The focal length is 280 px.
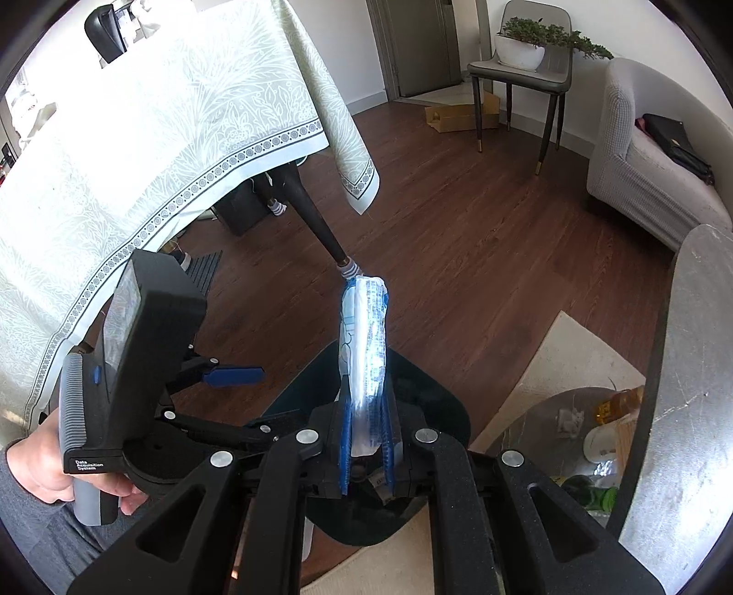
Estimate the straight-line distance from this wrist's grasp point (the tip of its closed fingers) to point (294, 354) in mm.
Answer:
604

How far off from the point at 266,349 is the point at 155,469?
0.661m

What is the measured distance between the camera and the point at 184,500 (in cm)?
4.7

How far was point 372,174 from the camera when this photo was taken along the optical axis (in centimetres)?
44.2

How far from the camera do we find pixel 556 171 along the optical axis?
3.042 feet

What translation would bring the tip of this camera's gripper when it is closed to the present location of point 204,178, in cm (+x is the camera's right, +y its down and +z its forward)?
(-22.6, -21.8, 18.5)

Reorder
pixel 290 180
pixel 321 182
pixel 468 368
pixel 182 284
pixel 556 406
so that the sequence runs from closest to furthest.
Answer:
pixel 182 284 < pixel 556 406 < pixel 290 180 < pixel 468 368 < pixel 321 182

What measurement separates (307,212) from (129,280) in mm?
509

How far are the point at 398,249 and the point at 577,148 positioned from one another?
4.023ft

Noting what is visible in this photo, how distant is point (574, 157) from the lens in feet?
3.214

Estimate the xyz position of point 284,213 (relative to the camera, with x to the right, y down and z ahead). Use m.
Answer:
(-0.326, -0.380, 1.054)

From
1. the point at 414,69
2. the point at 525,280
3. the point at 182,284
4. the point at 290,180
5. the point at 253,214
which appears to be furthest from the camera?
the point at 414,69

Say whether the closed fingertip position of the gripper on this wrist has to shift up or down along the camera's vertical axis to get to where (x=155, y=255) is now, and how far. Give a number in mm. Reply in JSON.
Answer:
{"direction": "up", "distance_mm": 64}

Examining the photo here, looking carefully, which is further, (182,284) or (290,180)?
(290,180)

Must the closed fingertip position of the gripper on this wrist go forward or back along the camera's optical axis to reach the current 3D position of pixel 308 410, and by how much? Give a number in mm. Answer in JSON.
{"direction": "forward", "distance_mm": 274}

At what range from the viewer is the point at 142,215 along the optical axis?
27.0cm

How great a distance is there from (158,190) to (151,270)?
0.289m

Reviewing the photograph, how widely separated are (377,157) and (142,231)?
44.84 inches

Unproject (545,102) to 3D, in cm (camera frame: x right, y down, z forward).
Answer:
(93.3, -106.8, 93.2)

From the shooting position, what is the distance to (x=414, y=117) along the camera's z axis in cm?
143.6

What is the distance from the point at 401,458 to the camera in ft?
0.241

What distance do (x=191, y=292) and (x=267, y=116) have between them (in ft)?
1.098

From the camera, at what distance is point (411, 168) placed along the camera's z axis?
1.074 m

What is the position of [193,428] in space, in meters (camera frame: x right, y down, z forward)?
(-0.097, 0.068, 0.126)

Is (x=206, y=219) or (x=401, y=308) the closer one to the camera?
(x=401, y=308)

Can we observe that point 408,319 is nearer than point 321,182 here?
Yes

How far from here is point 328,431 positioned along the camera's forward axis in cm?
8.3
